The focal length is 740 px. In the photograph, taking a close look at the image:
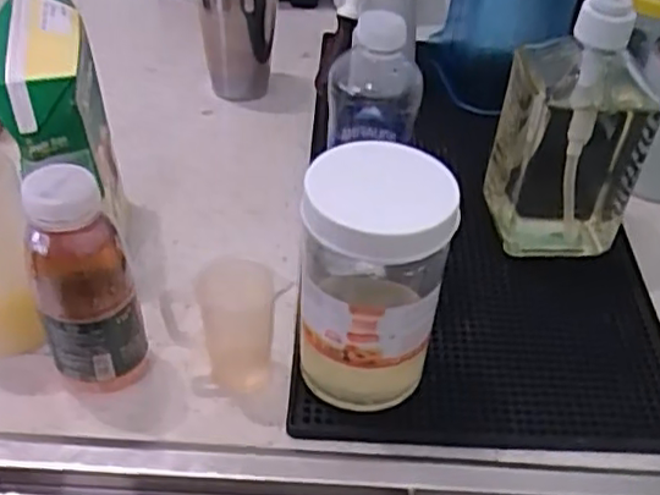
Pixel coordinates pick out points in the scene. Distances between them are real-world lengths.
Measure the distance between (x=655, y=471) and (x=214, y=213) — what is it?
412mm

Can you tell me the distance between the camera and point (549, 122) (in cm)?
55.8

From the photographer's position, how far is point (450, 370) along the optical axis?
1.770 ft

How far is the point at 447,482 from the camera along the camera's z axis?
0.477 m

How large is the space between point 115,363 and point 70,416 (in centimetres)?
4.9

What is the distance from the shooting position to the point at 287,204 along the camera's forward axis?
0.682 meters

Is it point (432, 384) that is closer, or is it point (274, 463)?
point (274, 463)

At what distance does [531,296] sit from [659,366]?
116 millimetres

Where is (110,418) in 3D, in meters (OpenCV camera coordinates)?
(-0.147, 0.117, 0.506)

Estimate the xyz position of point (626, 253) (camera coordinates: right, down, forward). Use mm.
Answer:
(258, 6, 630)

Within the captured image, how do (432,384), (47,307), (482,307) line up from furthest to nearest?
(482,307) → (432,384) → (47,307)

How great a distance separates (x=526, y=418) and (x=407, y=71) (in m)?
0.252

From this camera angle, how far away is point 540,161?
594 millimetres

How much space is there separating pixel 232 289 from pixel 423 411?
157 millimetres

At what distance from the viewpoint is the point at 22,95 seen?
0.497 meters

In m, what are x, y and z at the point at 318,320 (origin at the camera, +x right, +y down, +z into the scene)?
(-0.007, 0.048, 0.471)

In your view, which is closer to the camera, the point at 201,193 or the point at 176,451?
the point at 176,451

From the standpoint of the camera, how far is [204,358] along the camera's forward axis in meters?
0.541

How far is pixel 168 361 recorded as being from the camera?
0.545 metres

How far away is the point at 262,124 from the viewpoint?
78.1 centimetres

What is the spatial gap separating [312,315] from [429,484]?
0.444 feet

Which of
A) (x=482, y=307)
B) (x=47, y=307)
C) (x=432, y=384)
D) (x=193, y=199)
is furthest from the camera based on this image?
(x=193, y=199)

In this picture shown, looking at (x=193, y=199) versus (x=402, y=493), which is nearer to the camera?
(x=402, y=493)
